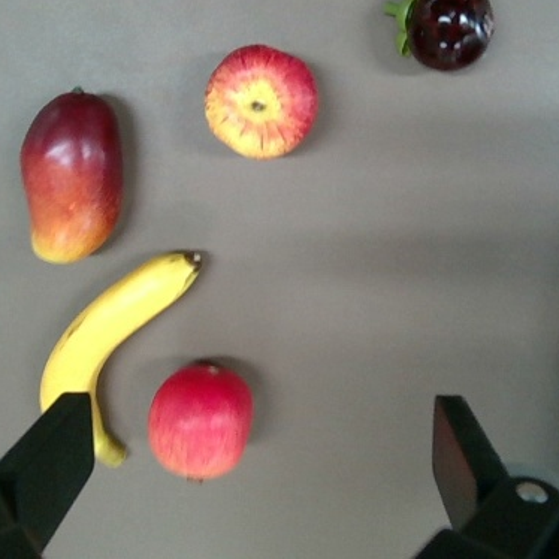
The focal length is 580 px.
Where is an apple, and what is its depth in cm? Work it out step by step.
Location: (262, 91)
Edge pixels: (211, 77), (310, 126)
Span in pixels = √((310 - 211)² + (126 - 77)²) = 110 px
True span ≈ 7.0 cm
Distance from the camera = focal length · true span / span in pixels = 580 · 7.0 / 110 = 36.9 cm
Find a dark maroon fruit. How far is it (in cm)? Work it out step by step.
Location: (446, 20)
Edge pixels: (398, 36), (490, 6)
Span in pixels = √((490 - 398)² + (36 - 6)²) = 97 px
True span ≈ 6.1 cm
Distance from the camera = focal length · true span / span in pixels = 580 · 6.1 / 97 = 36.5 cm
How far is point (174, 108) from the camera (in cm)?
42.7
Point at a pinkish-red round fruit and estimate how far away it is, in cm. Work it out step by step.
Location: (202, 408)
Edge pixels: (181, 476), (218, 365)
Span in pixels = √((218 - 181)² + (476 - 365)²) = 117 px
True span ≈ 7.9 cm
Distance from the camera = focal length · true span / span in pixels = 580 · 7.9 / 117 = 39.2 cm
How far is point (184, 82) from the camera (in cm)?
42.3
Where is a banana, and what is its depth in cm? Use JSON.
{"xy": [156, 283], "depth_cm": 41.6}
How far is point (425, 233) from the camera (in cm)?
44.0
